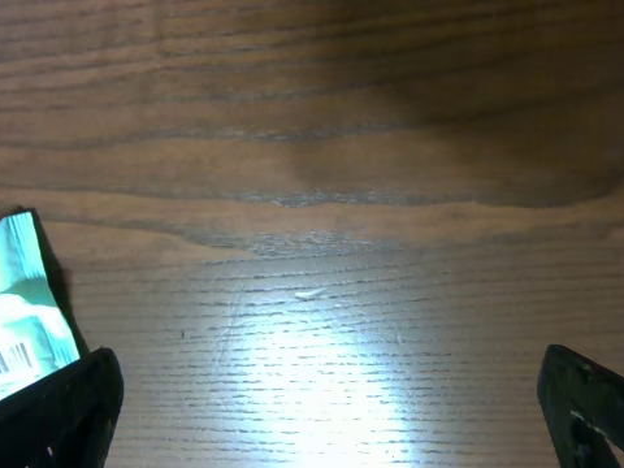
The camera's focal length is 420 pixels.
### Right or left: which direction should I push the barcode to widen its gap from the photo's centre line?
left

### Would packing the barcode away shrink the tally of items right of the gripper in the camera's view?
no

